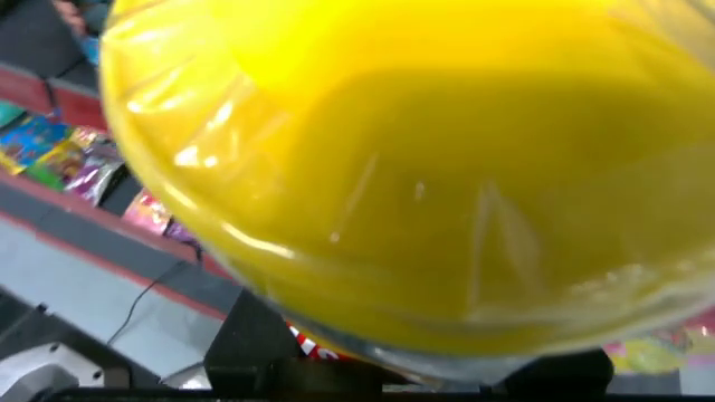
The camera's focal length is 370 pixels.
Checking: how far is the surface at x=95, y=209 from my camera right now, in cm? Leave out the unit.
83.4
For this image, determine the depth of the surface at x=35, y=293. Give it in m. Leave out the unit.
1.214
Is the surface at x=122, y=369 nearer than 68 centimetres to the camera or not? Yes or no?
Yes
